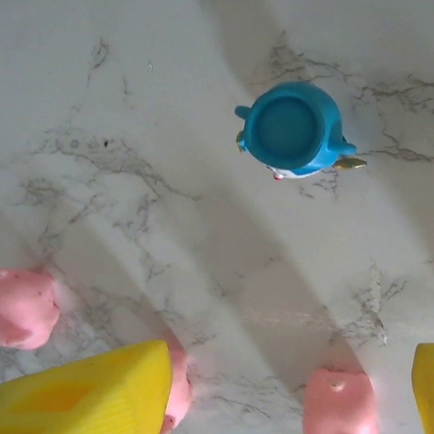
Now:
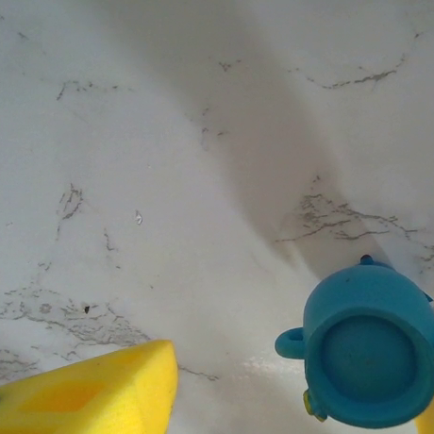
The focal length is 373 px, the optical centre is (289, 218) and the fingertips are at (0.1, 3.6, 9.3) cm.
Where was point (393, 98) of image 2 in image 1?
out of view
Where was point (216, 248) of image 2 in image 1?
[206, 91]
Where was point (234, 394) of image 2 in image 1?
[212, 213]
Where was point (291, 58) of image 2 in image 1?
out of view
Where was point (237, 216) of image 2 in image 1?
[223, 64]
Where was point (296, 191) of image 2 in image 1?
[267, 43]
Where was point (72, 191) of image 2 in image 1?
[101, 44]
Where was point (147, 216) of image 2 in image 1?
[156, 65]
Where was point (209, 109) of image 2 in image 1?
out of view
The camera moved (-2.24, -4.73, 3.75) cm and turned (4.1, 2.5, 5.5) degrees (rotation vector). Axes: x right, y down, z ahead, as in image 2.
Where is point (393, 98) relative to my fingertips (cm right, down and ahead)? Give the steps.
Same point in image 1: out of view, so can't triangulate
Depth by eye ≈ 9.7 cm
Right of the camera = (x - centre x) · depth / focal length = (393 - 289) · 9.7 / 373 = 2.7 cm
Down from the camera = (y - centre y) · depth / focal length = (98 - 218) · 9.7 / 373 = -3.1 cm
From the fingertips = (right, down, depth) - fingertips = (2.7, -3.1, 9.7) - (0.1, 3.6, 9.3) = (2.6, -6.7, 0.4) cm
Is that point where the fingertips would close? no
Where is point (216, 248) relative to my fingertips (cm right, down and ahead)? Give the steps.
Same point in image 1: (206, 91)
Lens distortion: small
Without the rotation = (206, 91) rotated by (-4.1, -2.5, -5.5) degrees = (180, 128)
Parallax in y = 128 - 248 = -120 px
Pixels from centre = 128 - 218 = -90 px
Depth = (focal length · move down - pixels from centre · move ahead) / parallax = (373 · (-4.73) - (-90) · 3.75) / (-120) = (-1764.29 - (-337.5)) / (-120) = -1426.79 / (-120) = 11.9 cm
Right of the camera = (x - centre x) · depth / focal length = (216 - 289) · 11.9 / 373 = -2.3 cm
Down from the camera = (y - centre y) · depth / focal length = (248 - 218) · 11.9 / 373 = 1.0 cm
From the fingertips = (right, down, depth) - fingertips = (-2.3, 1.0, 11.9) - (0.1, 3.6, 9.3) = (-2.4, -2.6, 2.6) cm
Is that point where the fingertips would close? no
